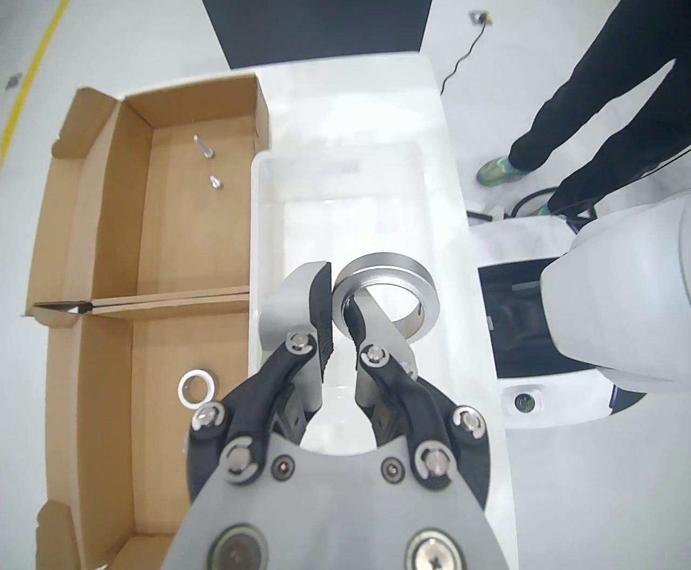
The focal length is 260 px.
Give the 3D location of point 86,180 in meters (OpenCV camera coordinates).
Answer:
(-0.431, -0.186, 0.413)

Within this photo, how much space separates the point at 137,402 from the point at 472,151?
58.07 inches

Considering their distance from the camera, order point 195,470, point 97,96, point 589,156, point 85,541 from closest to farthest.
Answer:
point 195,470, point 85,541, point 97,96, point 589,156

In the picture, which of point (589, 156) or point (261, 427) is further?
point (589, 156)

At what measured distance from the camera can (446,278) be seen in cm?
35.8

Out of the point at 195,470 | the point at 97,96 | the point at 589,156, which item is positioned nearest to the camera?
the point at 195,470

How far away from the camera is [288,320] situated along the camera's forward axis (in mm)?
97

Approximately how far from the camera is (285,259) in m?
0.37

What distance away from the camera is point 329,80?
16.89 inches

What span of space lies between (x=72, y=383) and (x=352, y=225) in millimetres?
414

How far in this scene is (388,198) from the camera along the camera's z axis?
381 millimetres

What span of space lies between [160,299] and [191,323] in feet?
0.22

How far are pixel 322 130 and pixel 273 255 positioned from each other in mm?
229

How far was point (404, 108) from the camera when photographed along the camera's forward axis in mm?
413

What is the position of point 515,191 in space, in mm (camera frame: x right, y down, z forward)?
(806, -437, 1133)

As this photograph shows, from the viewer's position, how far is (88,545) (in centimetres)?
25.8

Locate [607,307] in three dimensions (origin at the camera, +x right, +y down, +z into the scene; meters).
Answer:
(0.307, 0.022, 0.274)

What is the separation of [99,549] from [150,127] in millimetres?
610

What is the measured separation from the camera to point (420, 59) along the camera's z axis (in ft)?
1.42

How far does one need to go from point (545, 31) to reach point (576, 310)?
2.08 m

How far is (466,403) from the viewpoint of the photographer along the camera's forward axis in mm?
328

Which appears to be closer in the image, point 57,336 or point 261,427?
point 261,427

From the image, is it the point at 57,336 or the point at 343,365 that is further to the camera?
the point at 57,336
